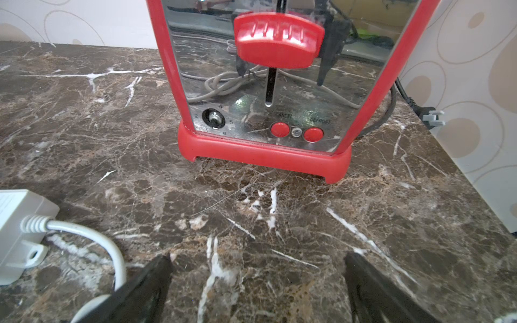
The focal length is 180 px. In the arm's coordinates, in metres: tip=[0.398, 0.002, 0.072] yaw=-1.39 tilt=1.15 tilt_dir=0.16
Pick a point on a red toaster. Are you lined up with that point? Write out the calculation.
Red toaster: pixel (268, 83)
Spot straight below the gripper: (254, 281)
Gap right in the picture ≈ 0.004 m
Gap up in the picture ≈ 0.095 m
Picture right, in the arm's axes = (cos(yaw), sin(yaw)) = (cos(-1.39), sin(-1.39)) = (0.180, -0.984)
Picture up, in the arm's axes = (-sin(yaw), cos(yaw)) = (0.984, 0.180)
Move = gap right × picture right + gap up × picture up = 0.004 × (0.180, -0.984) + 0.095 × (0.984, 0.180) = (0.094, 0.013) m
Goal = tip + move = (0.398, 0.002) + (0.094, 0.013) = (0.492, 0.015) m
Distance to move = √(0.094² + 0.013²) = 0.095 m
Lined up (within 0.02 m)? 0.095 ≥ 0.02, so no
